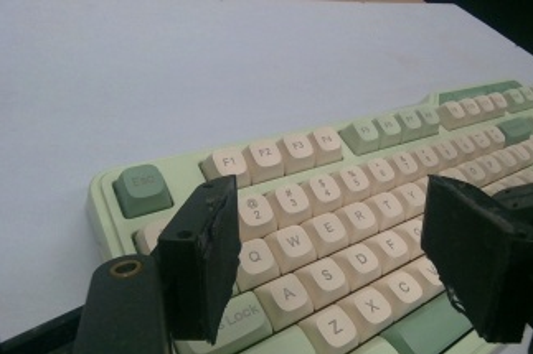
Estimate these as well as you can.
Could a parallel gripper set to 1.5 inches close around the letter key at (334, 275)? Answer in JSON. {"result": true}
